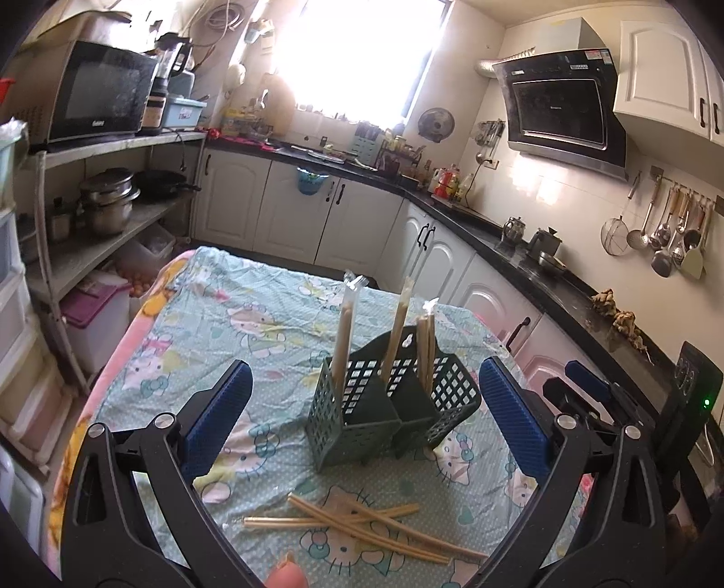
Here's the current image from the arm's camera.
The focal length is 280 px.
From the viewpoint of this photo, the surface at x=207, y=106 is 132 cm away.
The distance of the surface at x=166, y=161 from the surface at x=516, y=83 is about 210 cm.
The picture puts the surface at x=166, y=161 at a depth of 124 cm.
